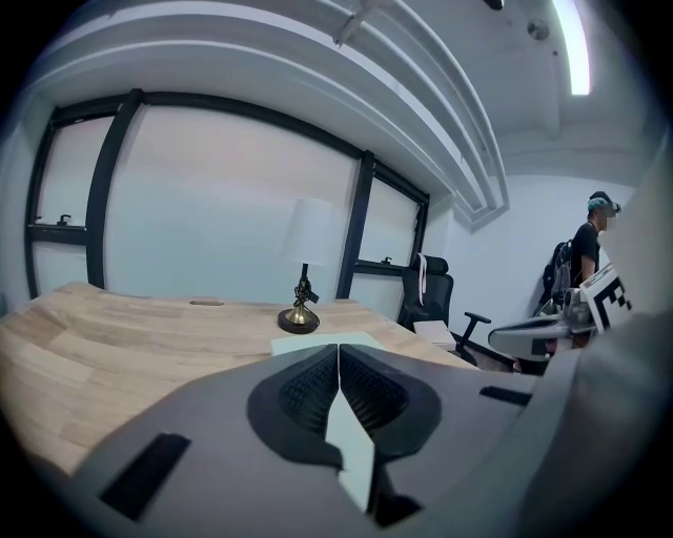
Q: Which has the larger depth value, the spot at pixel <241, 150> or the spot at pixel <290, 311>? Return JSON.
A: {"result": "spot at pixel <241, 150>"}
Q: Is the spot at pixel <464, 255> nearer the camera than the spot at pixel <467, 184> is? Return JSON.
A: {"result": false}
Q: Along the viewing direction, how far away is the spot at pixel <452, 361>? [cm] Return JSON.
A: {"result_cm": 37}
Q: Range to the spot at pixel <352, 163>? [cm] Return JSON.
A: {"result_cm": 105}
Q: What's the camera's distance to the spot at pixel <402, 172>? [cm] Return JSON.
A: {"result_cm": 119}
